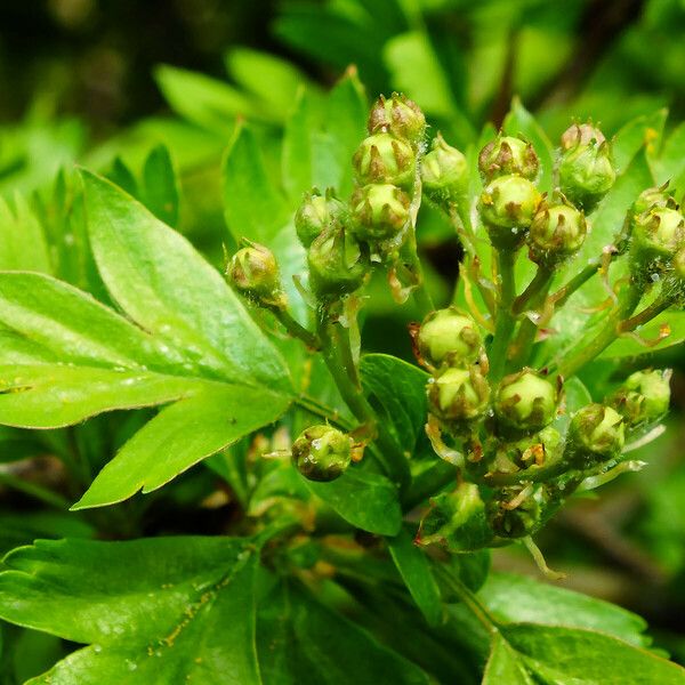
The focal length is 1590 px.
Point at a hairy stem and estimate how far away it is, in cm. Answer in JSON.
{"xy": [359, 400], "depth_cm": 11.7}
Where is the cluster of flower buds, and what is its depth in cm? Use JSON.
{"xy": [387, 174], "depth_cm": 11.2}
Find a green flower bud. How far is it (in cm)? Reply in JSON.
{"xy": [585, 166], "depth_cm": 11.5}
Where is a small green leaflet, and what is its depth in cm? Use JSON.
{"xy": [417, 575], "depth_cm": 12.0}
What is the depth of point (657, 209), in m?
0.114
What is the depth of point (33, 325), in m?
0.120
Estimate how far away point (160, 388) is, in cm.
12.2
